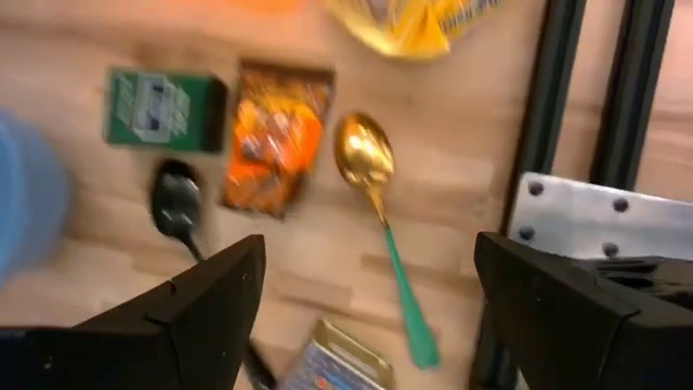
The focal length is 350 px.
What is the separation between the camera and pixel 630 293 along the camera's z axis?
6.8 centimetres

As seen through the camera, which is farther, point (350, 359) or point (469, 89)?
point (469, 89)

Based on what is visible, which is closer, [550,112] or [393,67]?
[550,112]

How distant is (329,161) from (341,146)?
0.80 inches

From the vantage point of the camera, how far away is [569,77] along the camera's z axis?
23.9cm

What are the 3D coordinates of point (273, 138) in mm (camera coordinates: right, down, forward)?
(-52, -40, 261)

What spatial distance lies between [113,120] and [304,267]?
0.18 metres

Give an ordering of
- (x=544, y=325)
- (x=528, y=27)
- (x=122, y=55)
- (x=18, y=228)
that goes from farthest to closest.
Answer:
1. (x=122, y=55)
2. (x=528, y=27)
3. (x=18, y=228)
4. (x=544, y=325)

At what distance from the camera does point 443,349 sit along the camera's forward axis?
0.27 meters

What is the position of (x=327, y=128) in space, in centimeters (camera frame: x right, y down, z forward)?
(-1.3, -5.0, 27.6)

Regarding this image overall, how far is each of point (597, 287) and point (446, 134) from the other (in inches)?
8.23

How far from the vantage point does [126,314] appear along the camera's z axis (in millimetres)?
60

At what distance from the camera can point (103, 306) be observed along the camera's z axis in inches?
11.64

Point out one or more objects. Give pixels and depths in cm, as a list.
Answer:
- gold spoon [368, 163]: 25.8 cm
- black frame rail [552, 88]: 24.2 cm
- orange-brown packet [271, 137]: 26.1 cm

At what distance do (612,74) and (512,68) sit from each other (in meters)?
0.07

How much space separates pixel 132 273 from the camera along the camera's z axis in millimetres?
293

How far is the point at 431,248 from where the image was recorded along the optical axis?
268mm

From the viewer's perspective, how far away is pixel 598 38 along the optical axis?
251mm
